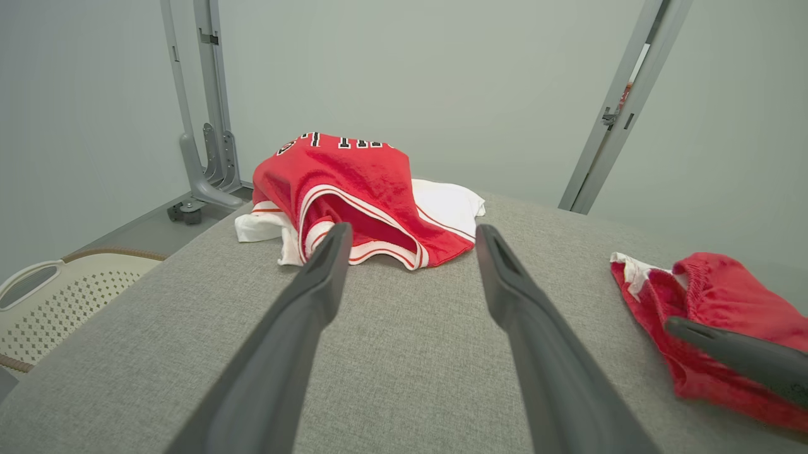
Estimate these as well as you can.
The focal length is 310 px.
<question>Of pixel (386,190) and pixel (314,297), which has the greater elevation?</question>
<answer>Pixel (314,297).</answer>
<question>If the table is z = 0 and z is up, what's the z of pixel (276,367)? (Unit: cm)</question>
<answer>15.2 centimeters.</answer>
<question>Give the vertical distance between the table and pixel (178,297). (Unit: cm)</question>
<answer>0.0 centimeters.</answer>
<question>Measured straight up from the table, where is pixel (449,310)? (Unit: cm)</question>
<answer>0.0 centimeters.</answer>
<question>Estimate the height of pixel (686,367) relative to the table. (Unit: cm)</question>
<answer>1.9 centimeters.</answer>
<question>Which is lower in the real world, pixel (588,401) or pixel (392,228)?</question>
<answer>Pixel (392,228).</answer>
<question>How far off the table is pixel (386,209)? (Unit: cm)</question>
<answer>3.6 centimeters.</answer>
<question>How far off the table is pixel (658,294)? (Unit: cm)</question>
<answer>2.4 centimeters.</answer>
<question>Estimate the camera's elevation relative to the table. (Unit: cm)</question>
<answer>21.4 centimeters.</answer>
